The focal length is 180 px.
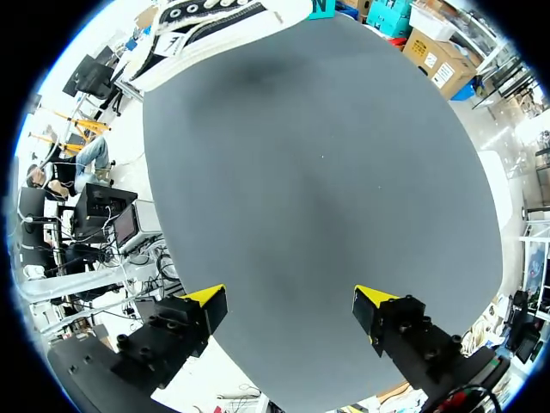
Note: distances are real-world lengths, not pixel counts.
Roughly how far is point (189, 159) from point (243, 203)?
14.0cm

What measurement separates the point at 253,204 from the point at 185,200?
129 millimetres

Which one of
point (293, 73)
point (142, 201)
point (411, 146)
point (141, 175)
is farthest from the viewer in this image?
point (141, 175)

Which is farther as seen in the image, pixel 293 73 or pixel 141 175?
pixel 141 175

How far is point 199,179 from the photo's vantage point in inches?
10.89

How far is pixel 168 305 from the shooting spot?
0.061 meters

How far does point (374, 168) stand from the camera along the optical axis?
0.250 meters

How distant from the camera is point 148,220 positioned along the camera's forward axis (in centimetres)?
88.3

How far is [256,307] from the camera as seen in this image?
258mm

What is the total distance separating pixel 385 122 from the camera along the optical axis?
251 mm

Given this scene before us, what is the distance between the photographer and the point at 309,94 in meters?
0.265

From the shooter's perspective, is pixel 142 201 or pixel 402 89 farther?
pixel 142 201

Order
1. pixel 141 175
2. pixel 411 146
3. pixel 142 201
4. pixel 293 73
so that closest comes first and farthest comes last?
pixel 411 146, pixel 293 73, pixel 142 201, pixel 141 175

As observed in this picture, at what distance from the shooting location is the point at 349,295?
246 millimetres

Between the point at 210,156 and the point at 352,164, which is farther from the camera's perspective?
the point at 210,156

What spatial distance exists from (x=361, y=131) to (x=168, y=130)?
15.08 inches

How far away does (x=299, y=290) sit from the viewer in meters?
0.253

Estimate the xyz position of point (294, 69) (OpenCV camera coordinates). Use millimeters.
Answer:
(15, -301, 272)

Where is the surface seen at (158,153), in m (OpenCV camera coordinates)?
(-0.270, -0.138, 0.292)

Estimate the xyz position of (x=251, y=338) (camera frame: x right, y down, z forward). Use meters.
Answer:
(-0.060, 0.204, 0.257)

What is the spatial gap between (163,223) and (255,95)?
29.4 centimetres

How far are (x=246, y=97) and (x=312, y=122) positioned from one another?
138 millimetres

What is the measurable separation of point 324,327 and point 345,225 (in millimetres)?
164
